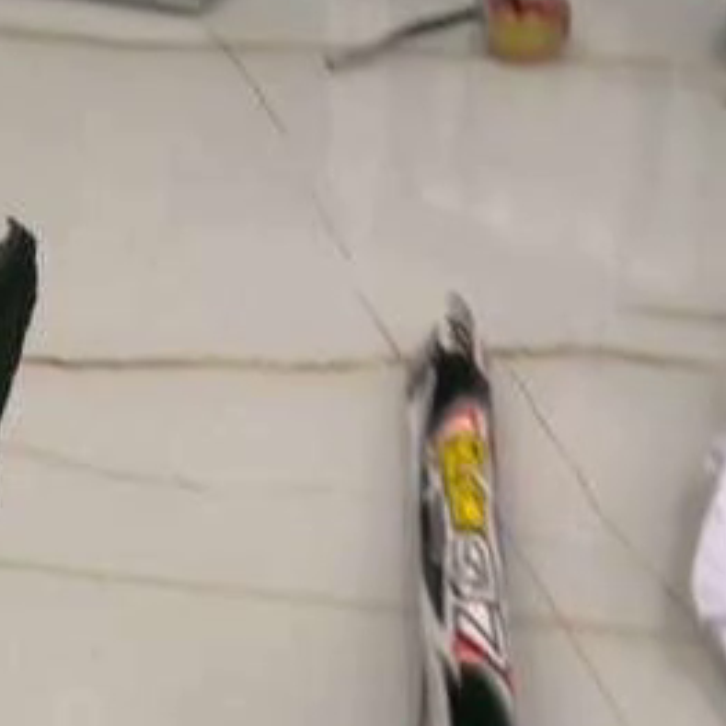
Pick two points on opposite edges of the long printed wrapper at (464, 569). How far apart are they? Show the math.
True span ≈ 3.0 cm
Edges: (414, 570), (502, 569)
Span in the image = √((502 - 414)² + (570 - 569)²) = 88 px
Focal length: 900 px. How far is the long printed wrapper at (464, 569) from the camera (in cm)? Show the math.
Distance = focal length × true span / span in the image = 900 × 3.0 / 88 = 30.7 cm
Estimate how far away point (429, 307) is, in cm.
44.6
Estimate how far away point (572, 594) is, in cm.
32.8
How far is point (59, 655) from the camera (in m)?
0.320
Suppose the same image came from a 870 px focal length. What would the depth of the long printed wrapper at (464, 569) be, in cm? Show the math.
Distance = focal length × true span / span in the image = 870 × 3.0 / 88 = 29.7 cm
